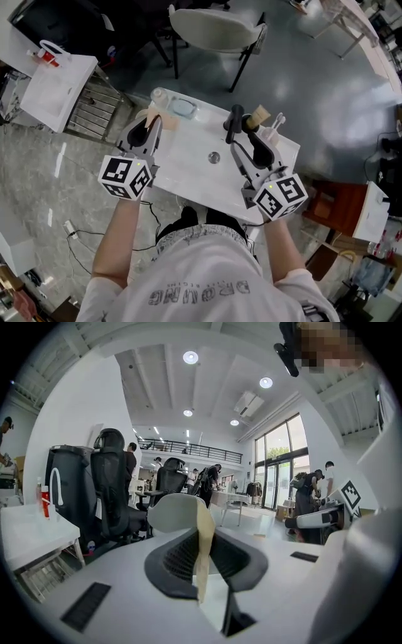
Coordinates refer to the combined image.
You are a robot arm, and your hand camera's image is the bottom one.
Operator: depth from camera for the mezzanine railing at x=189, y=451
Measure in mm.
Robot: Roughly 5591mm
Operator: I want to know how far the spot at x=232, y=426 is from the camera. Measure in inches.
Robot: Roughly 212.1in
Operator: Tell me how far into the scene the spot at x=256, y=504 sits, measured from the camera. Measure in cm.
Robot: Roughly 469.4cm
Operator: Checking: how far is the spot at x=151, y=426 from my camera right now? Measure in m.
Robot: Roughly 4.901m
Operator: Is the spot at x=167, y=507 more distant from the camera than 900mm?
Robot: No
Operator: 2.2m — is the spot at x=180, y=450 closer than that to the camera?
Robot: No
